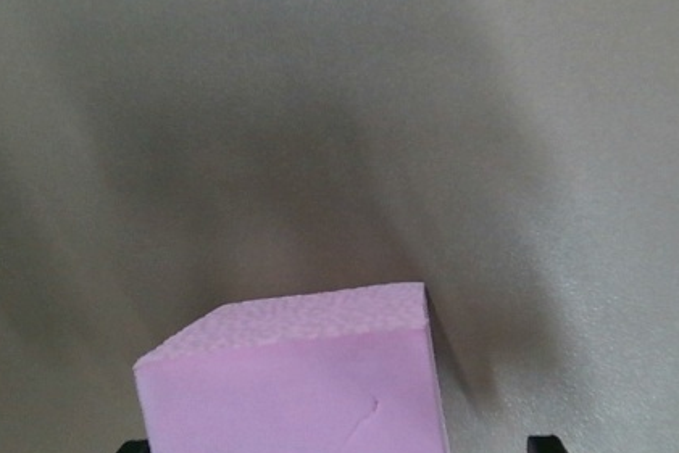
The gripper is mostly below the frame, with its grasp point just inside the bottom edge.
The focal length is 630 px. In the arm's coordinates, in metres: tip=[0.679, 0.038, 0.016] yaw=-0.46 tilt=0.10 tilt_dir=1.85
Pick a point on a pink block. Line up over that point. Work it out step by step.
Pink block: pixel (294, 419)
Going straight down, the gripper lands at: (344, 447)
Error right in the image ≈ -0.005 m
Error up in the image ≈ 0.022 m
Image right, in the arm's axes = (cos(yaw), sin(yaw)) = (cos(-0.46), sin(-0.46)) = (0.896, -0.444)
Image up, in the arm's axes = (-sin(yaw), cos(yaw)) = (0.444, 0.896)
Move = error right × image right + error up × image up = -0.005 × (0.896, -0.444) + 0.022 × (0.444, 0.896) = (0.005, 0.022) m
Goal = tip + move = (0.679, 0.038) + (0.005, 0.022) = (0.684, 0.060) m
Length of the move = √(0.005² + 0.022²) = 0.023 m
Lined up before the move (within 0.02 m)? 0.023 ≥ 0.02, so no
